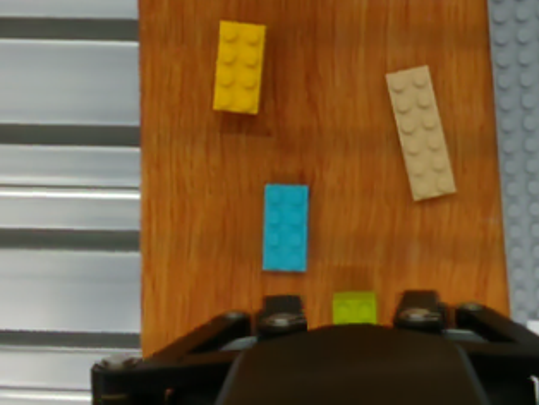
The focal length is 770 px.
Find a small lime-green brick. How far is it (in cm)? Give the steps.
Location: (354, 302)
Endpoints: (333, 308), (376, 308)
Span in the image = 376 - 333 = 43 px
True span ≈ 1.6 cm
Distance from the camera = focal length * true span / span in the image = 770 * 1.6 / 43 = 28.7 cm
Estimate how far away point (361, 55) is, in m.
0.289
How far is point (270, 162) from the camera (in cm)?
29.4
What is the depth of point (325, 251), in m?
0.296
